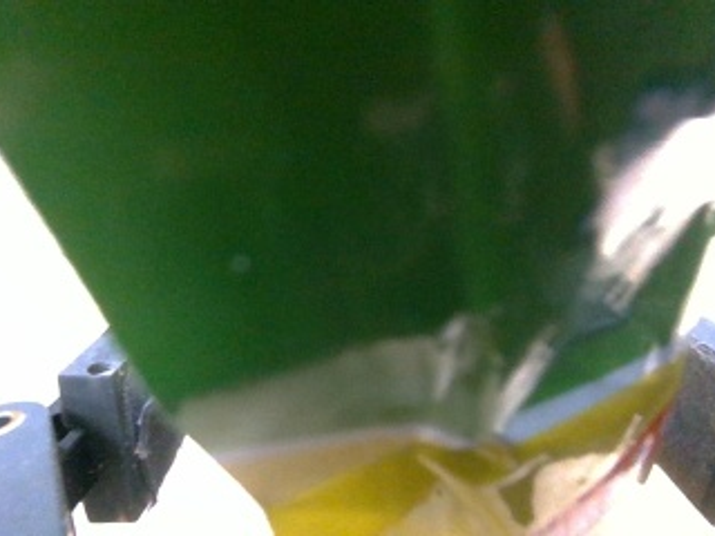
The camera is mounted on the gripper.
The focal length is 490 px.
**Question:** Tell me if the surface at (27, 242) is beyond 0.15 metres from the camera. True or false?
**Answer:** True

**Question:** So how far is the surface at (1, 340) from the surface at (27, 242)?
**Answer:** Approx. 0.120 metres

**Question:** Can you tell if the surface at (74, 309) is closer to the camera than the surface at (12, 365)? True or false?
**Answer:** False

